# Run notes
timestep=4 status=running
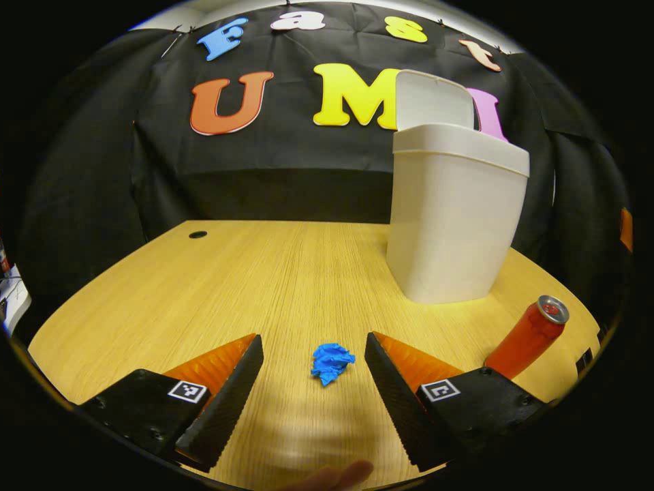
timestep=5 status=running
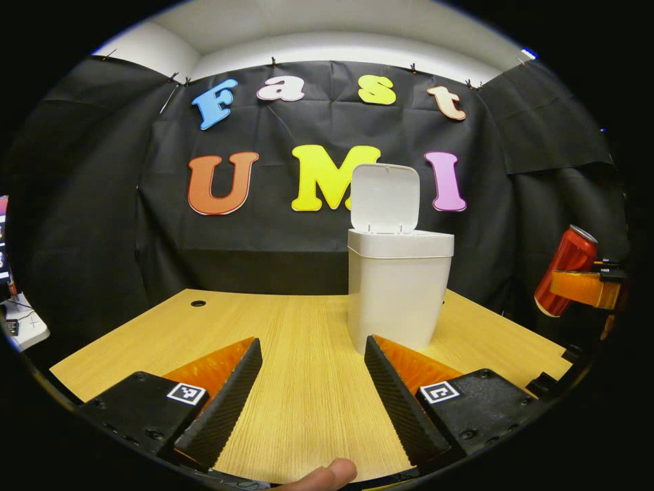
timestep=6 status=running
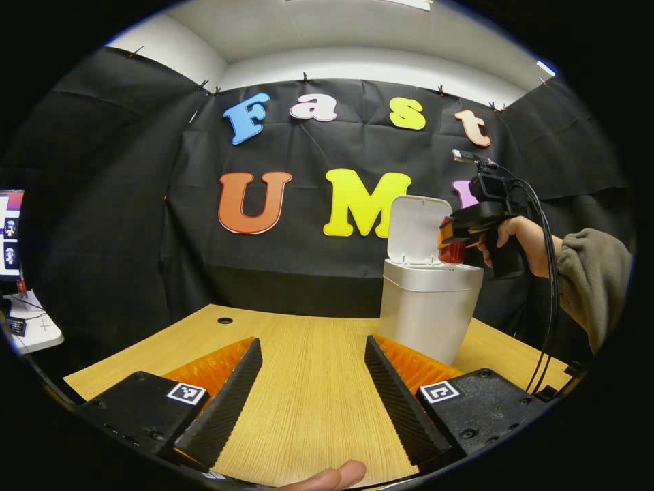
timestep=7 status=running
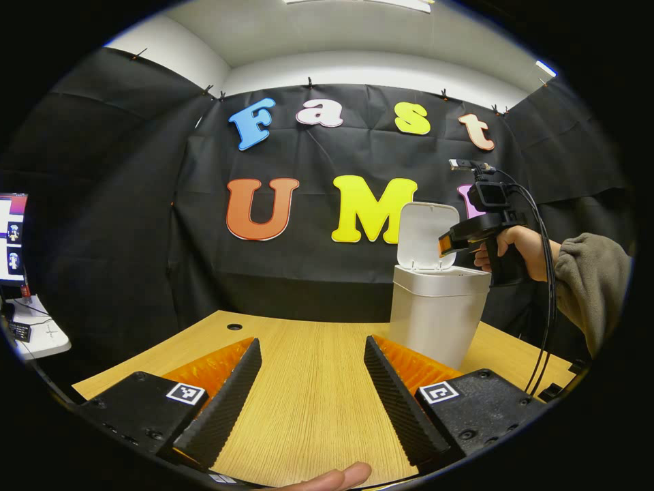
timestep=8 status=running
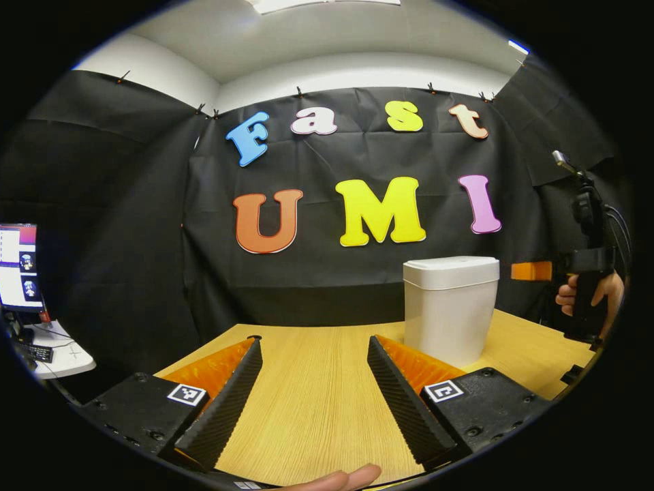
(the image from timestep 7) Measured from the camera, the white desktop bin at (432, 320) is 13.5 inches away.
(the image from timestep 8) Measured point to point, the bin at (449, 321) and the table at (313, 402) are 12.0 inches apart.
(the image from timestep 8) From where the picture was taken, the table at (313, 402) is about 11.8 inches away.
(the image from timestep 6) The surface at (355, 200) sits 31.4 inches from the camera.
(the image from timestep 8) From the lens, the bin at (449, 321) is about 13.4 inches away.
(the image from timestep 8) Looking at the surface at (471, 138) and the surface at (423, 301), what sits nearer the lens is the surface at (423, 301).
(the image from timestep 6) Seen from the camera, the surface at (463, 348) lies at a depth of 17.9 inches.
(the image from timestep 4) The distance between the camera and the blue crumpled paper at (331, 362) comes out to 6.7 inches.
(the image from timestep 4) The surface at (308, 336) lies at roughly 8.6 inches from the camera.
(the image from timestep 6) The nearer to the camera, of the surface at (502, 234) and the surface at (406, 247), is the surface at (502, 234).
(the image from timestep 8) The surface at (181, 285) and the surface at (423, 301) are 34.3 inches apart.
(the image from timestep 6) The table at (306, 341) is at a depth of 20.7 inches.
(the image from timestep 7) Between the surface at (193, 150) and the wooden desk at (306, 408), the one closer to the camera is the wooden desk at (306, 408).
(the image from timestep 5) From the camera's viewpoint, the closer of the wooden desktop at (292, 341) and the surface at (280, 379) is the surface at (280, 379).
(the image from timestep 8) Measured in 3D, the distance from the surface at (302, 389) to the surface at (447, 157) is 42.3 inches.
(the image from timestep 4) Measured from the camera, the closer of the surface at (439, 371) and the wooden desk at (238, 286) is the surface at (439, 371).
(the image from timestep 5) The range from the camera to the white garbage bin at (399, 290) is 13.5 inches.
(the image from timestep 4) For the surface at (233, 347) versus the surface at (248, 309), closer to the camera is the surface at (233, 347).
